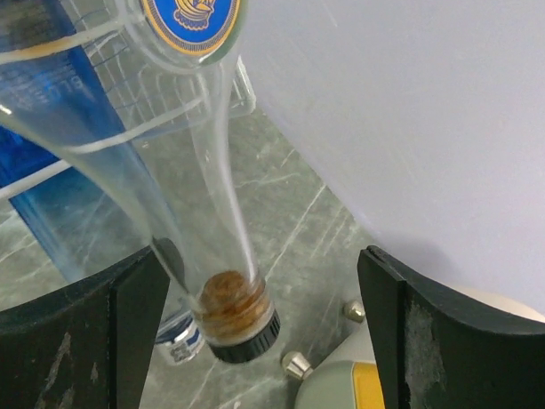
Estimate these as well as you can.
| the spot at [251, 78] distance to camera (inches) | 14 |
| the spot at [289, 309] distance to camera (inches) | 16 |
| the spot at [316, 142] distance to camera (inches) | 16 |
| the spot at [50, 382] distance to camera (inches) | 3 |
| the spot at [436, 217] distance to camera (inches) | 18 |
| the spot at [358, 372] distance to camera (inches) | 12 |
